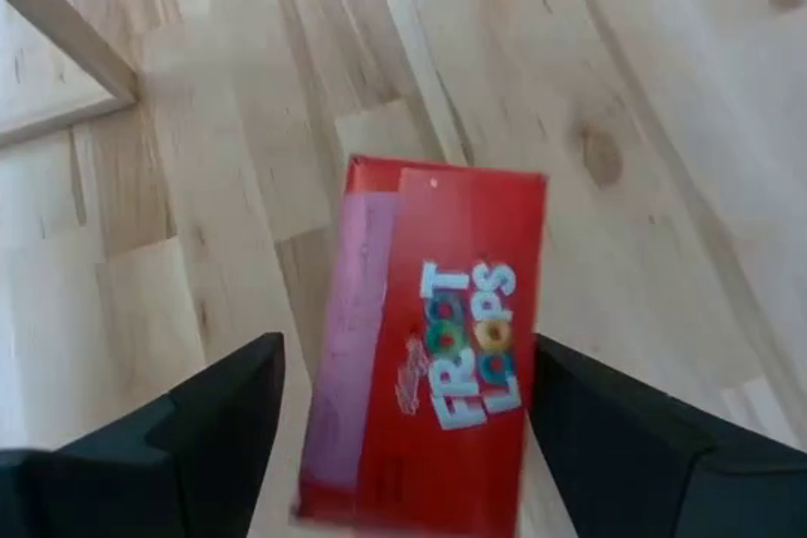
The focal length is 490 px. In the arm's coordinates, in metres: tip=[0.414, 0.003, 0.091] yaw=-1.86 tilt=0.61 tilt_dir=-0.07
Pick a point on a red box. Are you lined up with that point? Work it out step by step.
Red box: pixel (413, 453)
Where the gripper would land if lowered straight down: (410, 357)
Error right in the picture ≈ 0.001 m
Error up in the picture ≈ -0.018 m
Picture right, in the arm's axes = (cos(yaw), sin(yaw)) = (cos(-1.86), sin(-1.86)) = (-0.285, -0.958)
Picture up, in the arm's axes = (-sin(yaw), cos(yaw)) = (0.958, -0.285)
Move = error right × picture right + error up × picture up = 0.001 × (-0.285, -0.958) + (-0.018) × (0.958, -0.285) = (-0.018, 0.004) m
Goal = tip + move = (0.414, 0.003) + (-0.018, 0.004) = (0.396, 0.007) m
Distance to move = √((-0.018)² + 0.004²) = 0.018 m
Lined up (within 0.02 m)? 0.018 < 0.02, so yes
